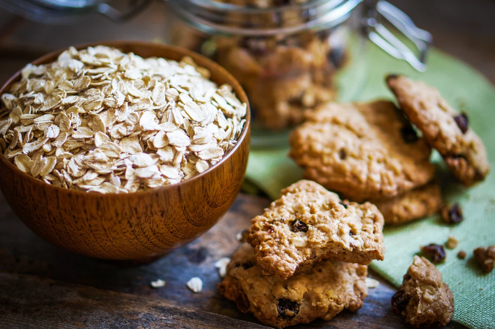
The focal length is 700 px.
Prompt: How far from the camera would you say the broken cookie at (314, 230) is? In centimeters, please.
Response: Approximately 30.3 cm

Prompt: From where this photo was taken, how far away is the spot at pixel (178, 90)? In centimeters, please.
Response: Approximately 31.5 cm

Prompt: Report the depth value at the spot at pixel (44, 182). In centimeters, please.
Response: Approximately 28.4 cm

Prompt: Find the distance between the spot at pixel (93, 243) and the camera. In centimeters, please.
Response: Approximately 29.4 cm

